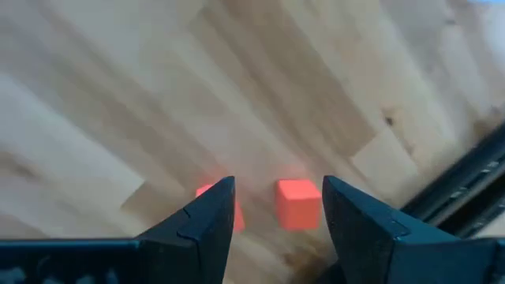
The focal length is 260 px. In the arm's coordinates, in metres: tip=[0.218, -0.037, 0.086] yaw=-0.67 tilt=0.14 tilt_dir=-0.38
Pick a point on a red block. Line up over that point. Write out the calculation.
Red block: at (297, 192)
Going straight down, the gripper lands at: (253, 126)
Error right in the image ≈ 0.032 m
Error up in the image ≈ -0.050 m
Image right, in the arm's axes = (cos(yaw), sin(yaw)) = (cos(-0.67), sin(-0.67)) = (0.784, -0.621)
Image up, in the arm's axes = (-sin(yaw), cos(yaw)) = (0.621, 0.784)
Move = error right · image right + error up · image up = 0.032 · (0.784, -0.621) + (-0.050) · (0.621, 0.784) = (-0.006, -0.059) m
Goal = tip + move = (0.218, -0.037) + (-0.006, -0.059) = (0.212, -0.096) m
Distance to move = √((-0.006)² + (-0.059)²) = 0.059 m
Lined up before the move (within 0.02 m)? 0.059 ≥ 0.02, so no
